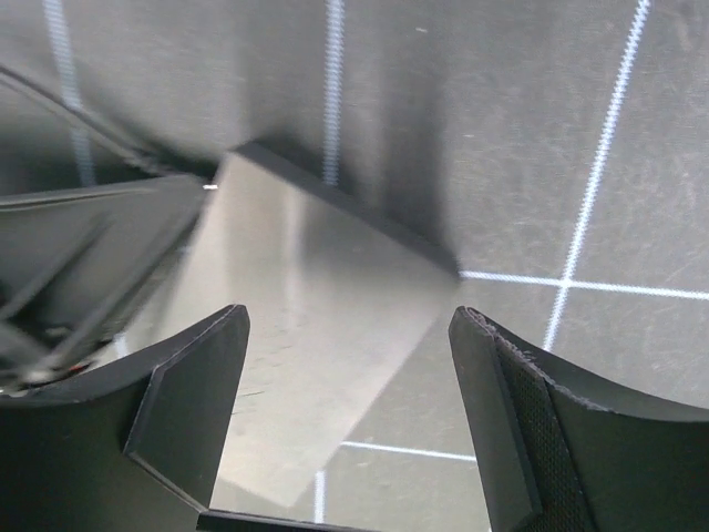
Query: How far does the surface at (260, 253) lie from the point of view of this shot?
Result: around 6.6 inches
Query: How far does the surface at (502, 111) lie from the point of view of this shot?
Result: around 6.3 inches
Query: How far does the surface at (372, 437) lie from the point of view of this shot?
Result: around 9.2 inches
